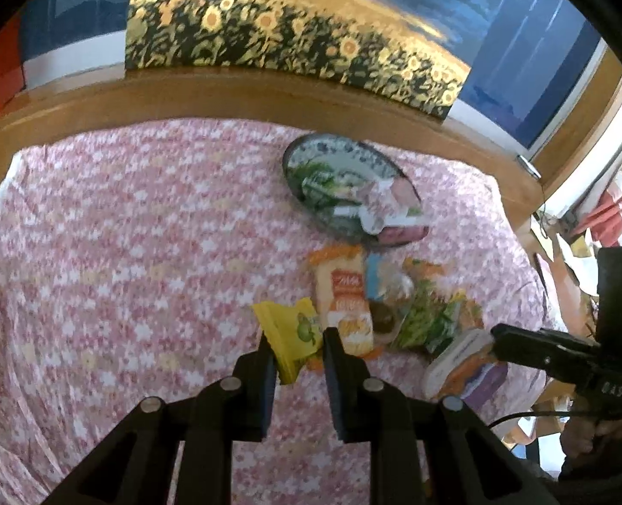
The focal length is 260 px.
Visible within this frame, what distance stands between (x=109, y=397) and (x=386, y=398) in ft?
0.53

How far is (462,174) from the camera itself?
41.0 cm

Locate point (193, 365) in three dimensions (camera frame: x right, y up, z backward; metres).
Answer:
(-0.075, -0.072, -0.145)

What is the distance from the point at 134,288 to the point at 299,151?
22.7 centimetres

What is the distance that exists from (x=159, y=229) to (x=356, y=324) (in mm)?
173

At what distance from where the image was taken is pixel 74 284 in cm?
13.8

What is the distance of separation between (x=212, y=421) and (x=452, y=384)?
0.471 ft

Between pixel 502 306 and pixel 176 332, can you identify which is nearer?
pixel 176 332

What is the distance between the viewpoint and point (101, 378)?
11.3 cm

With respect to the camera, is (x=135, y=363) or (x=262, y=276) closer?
(x=135, y=363)

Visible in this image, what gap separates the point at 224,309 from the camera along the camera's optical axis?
174 millimetres

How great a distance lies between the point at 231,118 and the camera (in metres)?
0.27

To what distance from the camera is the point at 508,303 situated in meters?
0.28

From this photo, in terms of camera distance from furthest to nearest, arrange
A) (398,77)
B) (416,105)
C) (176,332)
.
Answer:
(416,105) > (398,77) > (176,332)

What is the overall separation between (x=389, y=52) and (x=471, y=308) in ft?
1.11

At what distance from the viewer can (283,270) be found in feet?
0.68

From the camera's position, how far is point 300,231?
9.37 inches

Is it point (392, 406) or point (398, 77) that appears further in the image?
point (398, 77)

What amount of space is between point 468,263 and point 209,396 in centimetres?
33.2

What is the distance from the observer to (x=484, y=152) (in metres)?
0.41

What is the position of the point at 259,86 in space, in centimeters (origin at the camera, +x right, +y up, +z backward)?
(-5.6, 18.9, -25.1)

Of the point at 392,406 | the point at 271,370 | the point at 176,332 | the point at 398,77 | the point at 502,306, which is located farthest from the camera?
the point at 398,77

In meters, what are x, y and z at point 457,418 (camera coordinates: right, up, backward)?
(0.043, -0.047, -0.056)
